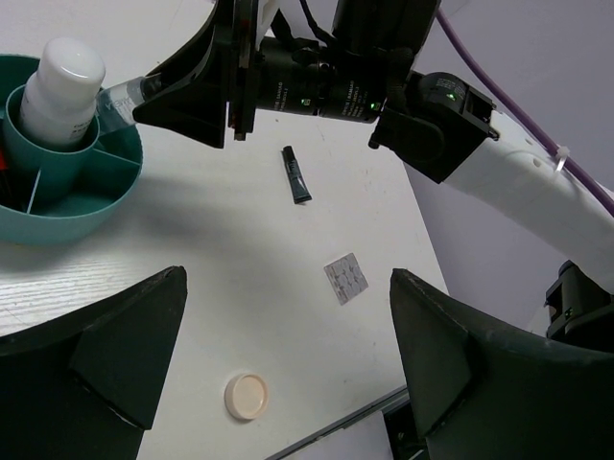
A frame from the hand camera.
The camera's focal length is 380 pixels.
(1) Of point (208, 255) and point (389, 110), which sits deeper in the scene?
Solution: point (208, 255)
(2) Judge whether point (330, 162) lies more than 32 cm away from the camera. (yes/no)
Solution: yes
(3) From this vantage point, how far off is point (108, 212)?
Solution: 32.6 cm
